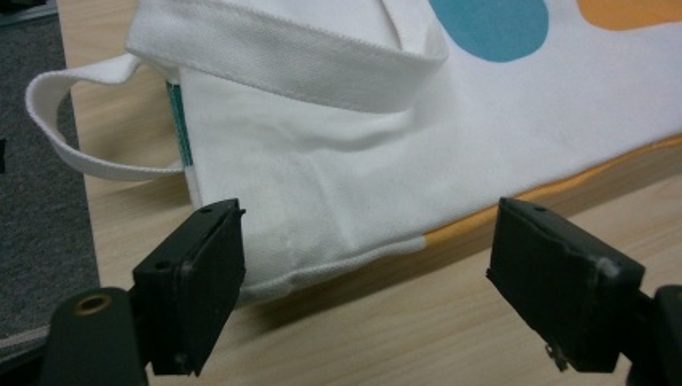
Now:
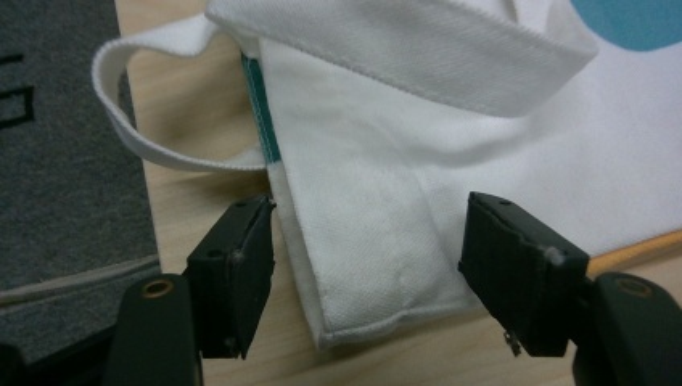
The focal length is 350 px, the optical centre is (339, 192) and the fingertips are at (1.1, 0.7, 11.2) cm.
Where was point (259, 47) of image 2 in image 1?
[179, 74]
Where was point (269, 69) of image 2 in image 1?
[187, 91]
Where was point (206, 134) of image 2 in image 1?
[142, 151]
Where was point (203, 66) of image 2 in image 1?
[140, 96]
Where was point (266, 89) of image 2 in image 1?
[183, 106]
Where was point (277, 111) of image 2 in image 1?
[191, 123]
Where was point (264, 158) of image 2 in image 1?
[182, 162]
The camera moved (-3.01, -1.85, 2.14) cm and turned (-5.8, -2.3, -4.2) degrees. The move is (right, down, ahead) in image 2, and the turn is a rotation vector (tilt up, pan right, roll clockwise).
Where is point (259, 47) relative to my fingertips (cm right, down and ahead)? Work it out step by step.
In image 1: (179, 74)
Lens distortion: small
Corrected for the turn = (179, 74) rotated by (5.8, 2.3, 4.2) degrees = (200, 24)
Parallax in x = 200 - 259 = -59 px
Pixels from centre = 200 - 339 = -139 px
Depth = (focal length · move right - pixels from centre · move ahead) / parallax = (350 · (-3.01) - (-139) · 2.14) / (-59) = (-1053.5 - (-297.46)) / (-59) = -756.04 / (-59) = 12.8 cm
Right of the camera = (x - centre x) · depth / focal length = (259 - 339) · 12.8 / 350 = -2.9 cm
Down from the camera = (y - centre y) · depth / focal length = (47 - 192) · 12.8 / 350 = -5.3 cm
From the fingertips = (right, down, depth) - fingertips = (-2.9, -5.3, 12.8) - (1.1, 0.7, 11.2) = (-4.0, -6.0, 1.6) cm
Between the fingers? no
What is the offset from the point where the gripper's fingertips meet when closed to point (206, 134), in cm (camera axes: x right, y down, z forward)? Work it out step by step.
In image 1: (142, 151)
Lens distortion: small
Corrected for the turn = (142, 151) rotated by (5.8, 2.3, 4.2) degrees = (161, 102)
Parallax in x = 161 - 206 = -45 px
Pixels from centre = 161 - 339 = -178 px
Depth = (focal length · move right - pixels from centre · move ahead) / parallax = (350 · (-3.01) - (-178) · 2.14) / (-45) = (-1053.5 - (-380.92)) / (-45) = -672.58 / (-45) = 14.9 cm
Right of the camera = (x - centre x) · depth / focal length = (206 - 339) · 14.9 / 350 = -5.7 cm
Down from the camera = (y - centre y) · depth / focal length = (134 - 192) · 14.9 / 350 = -2.5 cm
From the fingertips = (right, down, depth) - fingertips = (-5.7, -2.5, 14.9) - (1.1, 0.7, 11.2) = (-6.8, -3.2, 3.7) cm
Between the fingers? no
